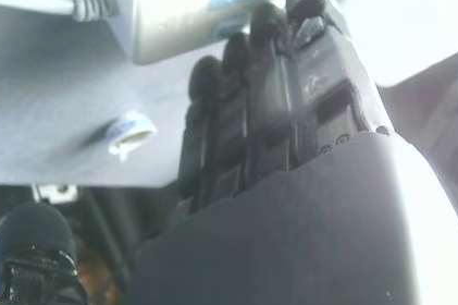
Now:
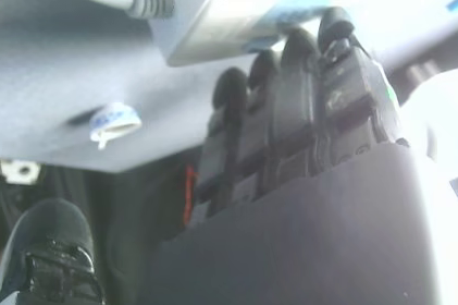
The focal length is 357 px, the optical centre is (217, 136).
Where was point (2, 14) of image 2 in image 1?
out of view
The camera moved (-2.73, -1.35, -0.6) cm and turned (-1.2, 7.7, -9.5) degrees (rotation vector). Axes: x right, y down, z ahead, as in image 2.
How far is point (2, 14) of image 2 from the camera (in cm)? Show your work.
Same point in image 1: out of view, so can't triangulate
Depth: about 13.5 cm
